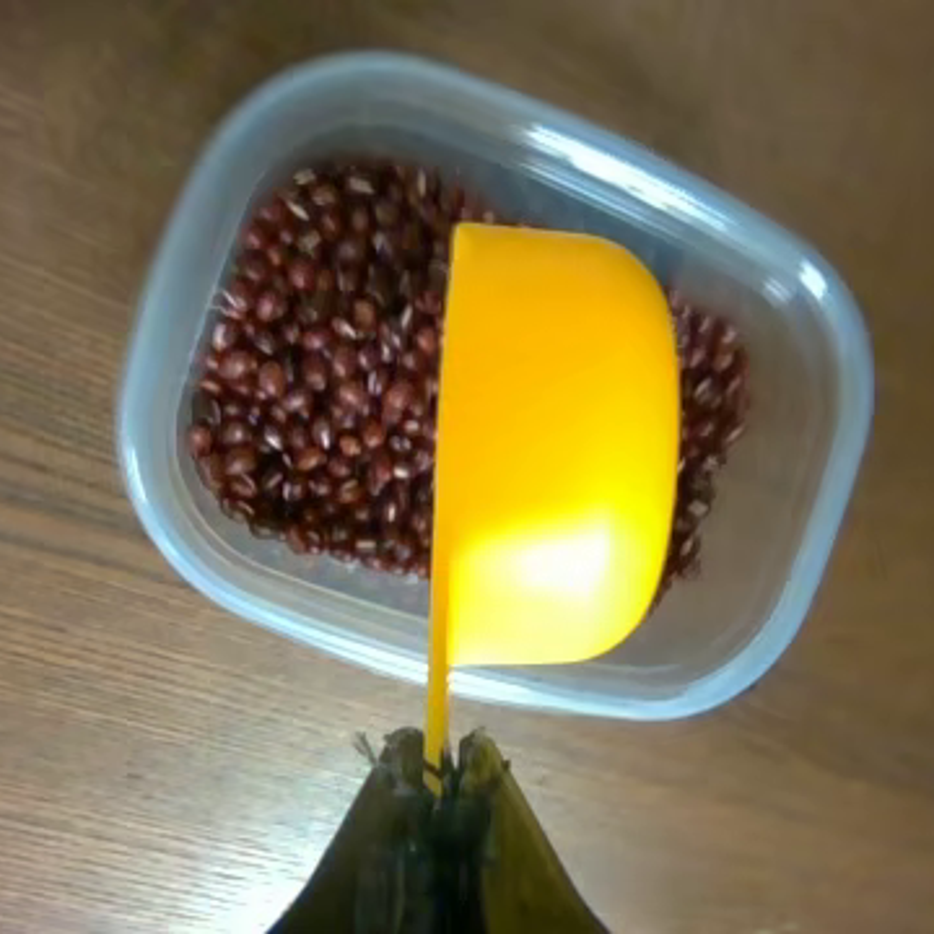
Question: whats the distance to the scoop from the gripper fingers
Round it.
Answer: 5 cm

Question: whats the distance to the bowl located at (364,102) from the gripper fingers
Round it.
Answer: 13 cm

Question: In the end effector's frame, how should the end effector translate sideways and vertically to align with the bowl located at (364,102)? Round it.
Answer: left 2 cm, up 7 cm

